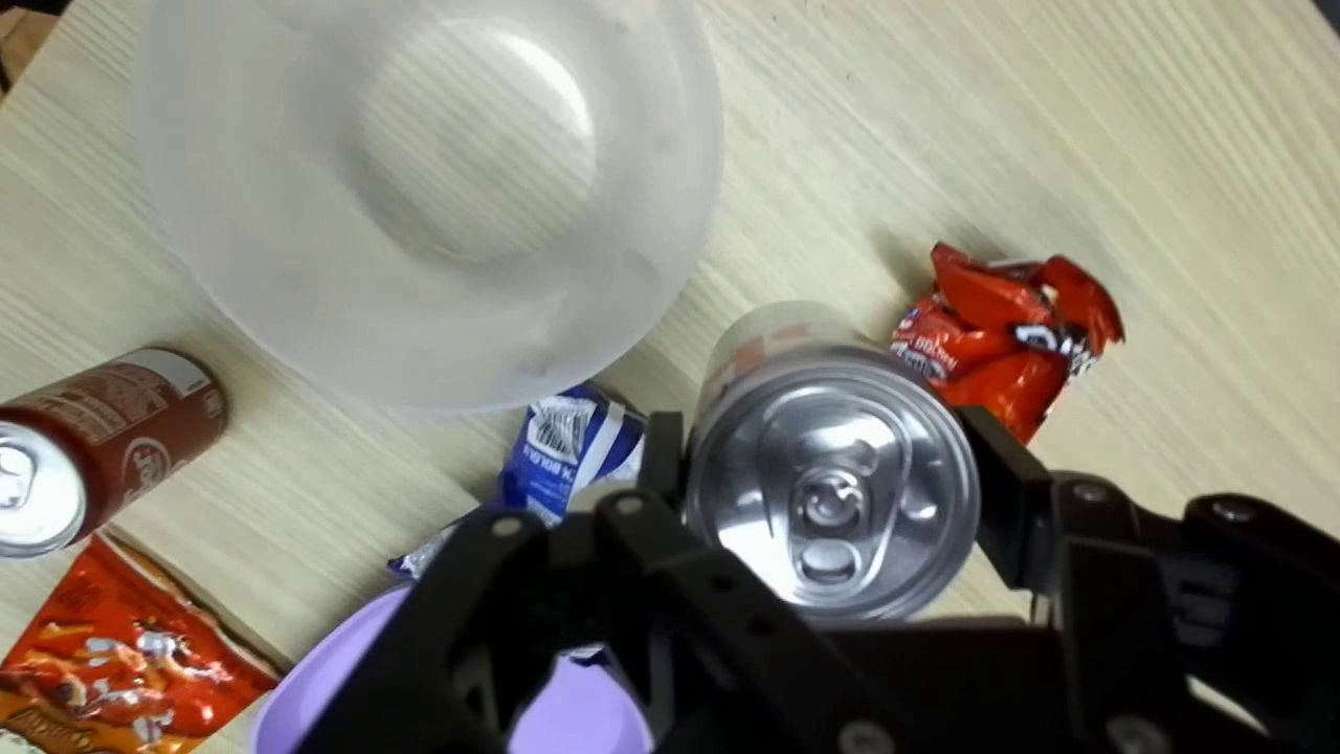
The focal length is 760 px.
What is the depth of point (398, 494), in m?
0.39
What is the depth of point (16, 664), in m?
0.35
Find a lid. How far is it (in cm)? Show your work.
Pixel: (834, 495)
Endpoints: (728, 392), (958, 570)
Size in pixels = sqrt((958 - 728)^2 + (570 - 392)^2) = 291 px
Physical size ≈ 5.6 cm
Distance from the camera = focal length * physical size / size in pixels = 760 * 5.6 / 291 = 14.6 cm
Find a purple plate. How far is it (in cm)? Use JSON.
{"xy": [583, 718], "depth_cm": 43.0}
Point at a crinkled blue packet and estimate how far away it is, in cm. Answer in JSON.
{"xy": [579, 441], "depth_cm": 34.4}
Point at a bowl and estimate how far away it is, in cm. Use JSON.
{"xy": [430, 163], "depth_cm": 34.9}
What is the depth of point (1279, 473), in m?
0.42
